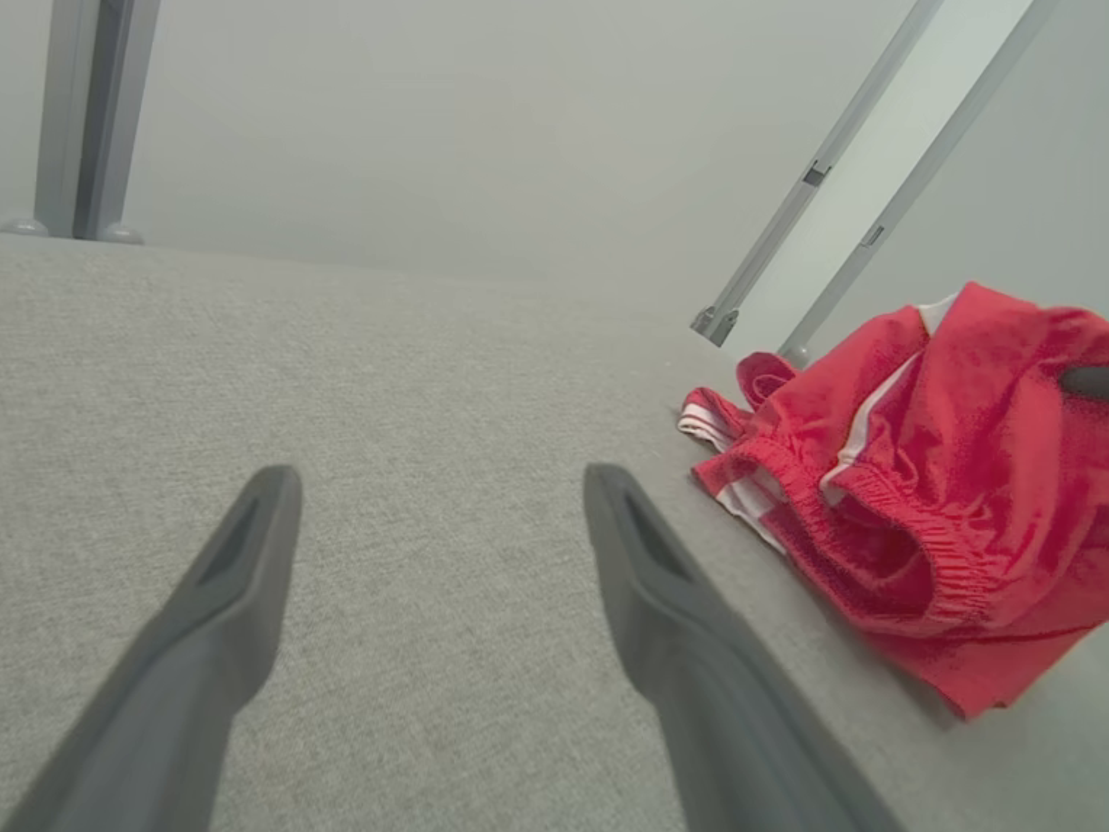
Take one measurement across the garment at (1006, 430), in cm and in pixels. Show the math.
Physical span ≈ 16.0 cm
Opposite edges: (837, 611), (1108, 322)
Span in pixels = √((1108 − 837)² + (611 − 322)²) = 396 px
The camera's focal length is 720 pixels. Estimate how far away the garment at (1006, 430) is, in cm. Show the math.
Depth = focal length × physical span / span in pixels = 720 × 16.0 / 396 = 29.1 cm
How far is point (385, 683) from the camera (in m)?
0.183
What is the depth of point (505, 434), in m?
0.306
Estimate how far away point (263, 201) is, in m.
0.649
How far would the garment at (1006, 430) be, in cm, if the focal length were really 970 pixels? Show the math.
Depth = focal length × physical span / span in pixels = 970 × 16.0 / 396 = 39.2 cm
